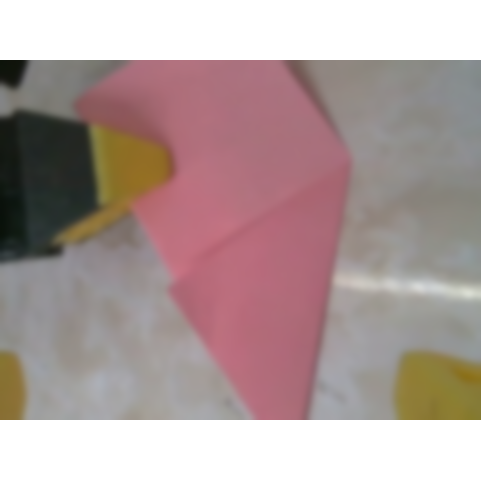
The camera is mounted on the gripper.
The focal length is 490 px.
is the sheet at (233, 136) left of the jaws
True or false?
false
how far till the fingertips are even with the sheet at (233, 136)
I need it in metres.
0.137
